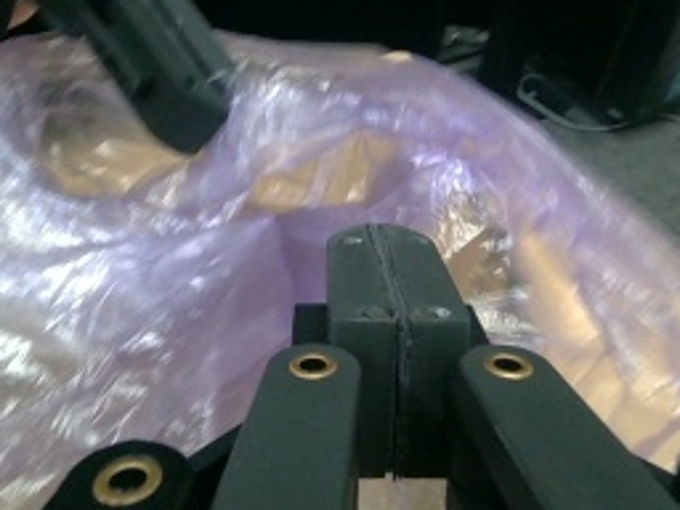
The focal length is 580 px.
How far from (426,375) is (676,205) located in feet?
4.98

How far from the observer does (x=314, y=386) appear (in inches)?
2.82

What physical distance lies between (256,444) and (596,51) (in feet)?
5.15

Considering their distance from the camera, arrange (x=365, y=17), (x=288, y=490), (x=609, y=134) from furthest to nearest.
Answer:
(x=609, y=134) → (x=365, y=17) → (x=288, y=490)

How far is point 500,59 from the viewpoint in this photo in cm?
159.3

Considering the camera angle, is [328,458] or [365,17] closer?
[328,458]

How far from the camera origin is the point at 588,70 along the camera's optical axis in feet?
4.77

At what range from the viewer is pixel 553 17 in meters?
1.43

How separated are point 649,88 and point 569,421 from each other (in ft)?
5.21

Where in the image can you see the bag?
(33, 320)

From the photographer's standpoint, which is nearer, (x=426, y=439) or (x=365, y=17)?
(x=426, y=439)

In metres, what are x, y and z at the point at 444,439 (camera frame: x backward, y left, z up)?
(-0.087, -0.016, -0.027)

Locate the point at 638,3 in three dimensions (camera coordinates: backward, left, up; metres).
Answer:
(-1.264, -0.659, 0.555)

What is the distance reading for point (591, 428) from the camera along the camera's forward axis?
0.212 feet

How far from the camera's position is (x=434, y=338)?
85 mm

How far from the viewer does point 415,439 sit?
0.09 metres

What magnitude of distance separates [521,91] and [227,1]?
0.89m

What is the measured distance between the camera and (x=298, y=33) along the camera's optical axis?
1.34m
